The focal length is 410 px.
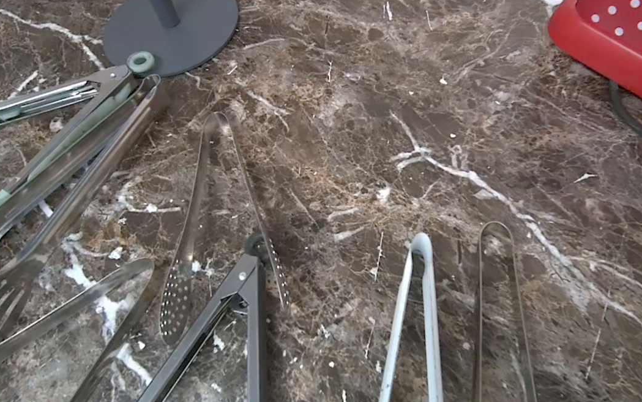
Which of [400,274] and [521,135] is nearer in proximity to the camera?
[400,274]

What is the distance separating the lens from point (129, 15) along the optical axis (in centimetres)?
44.3

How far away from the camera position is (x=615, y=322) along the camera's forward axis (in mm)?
250

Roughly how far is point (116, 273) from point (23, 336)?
0.065 m

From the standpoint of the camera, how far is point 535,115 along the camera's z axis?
330 millimetres

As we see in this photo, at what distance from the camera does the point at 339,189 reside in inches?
12.59

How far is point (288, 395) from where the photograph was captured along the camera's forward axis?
0.835 ft

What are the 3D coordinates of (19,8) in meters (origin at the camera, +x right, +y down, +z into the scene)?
(-0.338, -0.202, 0.479)

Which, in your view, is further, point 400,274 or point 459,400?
point 400,274

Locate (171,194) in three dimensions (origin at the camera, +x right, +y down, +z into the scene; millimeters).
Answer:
(-119, -5, 337)

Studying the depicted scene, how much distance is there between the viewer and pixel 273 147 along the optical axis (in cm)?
34.7

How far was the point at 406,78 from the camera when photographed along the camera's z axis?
1.200 ft

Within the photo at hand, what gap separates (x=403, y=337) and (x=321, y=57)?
0.251 m

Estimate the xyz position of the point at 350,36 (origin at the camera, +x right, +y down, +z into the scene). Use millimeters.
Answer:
(30, -150, 399)

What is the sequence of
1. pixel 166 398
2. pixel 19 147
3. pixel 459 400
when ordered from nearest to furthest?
pixel 459 400
pixel 166 398
pixel 19 147

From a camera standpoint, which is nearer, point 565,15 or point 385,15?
point 565,15

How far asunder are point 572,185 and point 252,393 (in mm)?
260

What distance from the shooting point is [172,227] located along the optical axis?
322 mm

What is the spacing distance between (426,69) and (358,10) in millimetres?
102

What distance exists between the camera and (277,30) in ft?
1.359

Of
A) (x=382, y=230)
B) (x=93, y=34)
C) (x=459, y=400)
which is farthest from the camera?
(x=93, y=34)

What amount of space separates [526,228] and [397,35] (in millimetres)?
211

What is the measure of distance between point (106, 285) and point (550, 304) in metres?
0.302
